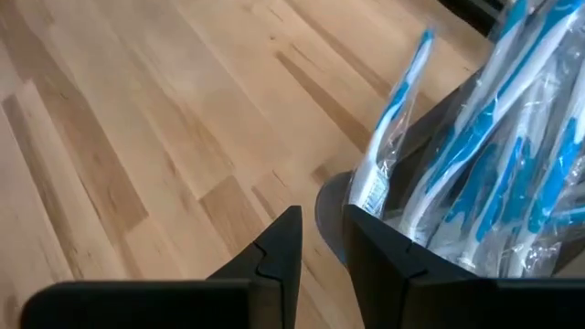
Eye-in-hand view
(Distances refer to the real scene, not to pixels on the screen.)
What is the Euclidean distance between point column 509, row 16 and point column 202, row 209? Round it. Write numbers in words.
Twenty-five centimetres.
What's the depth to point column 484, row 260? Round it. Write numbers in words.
Fifteen centimetres.
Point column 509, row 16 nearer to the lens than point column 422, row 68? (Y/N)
Y.
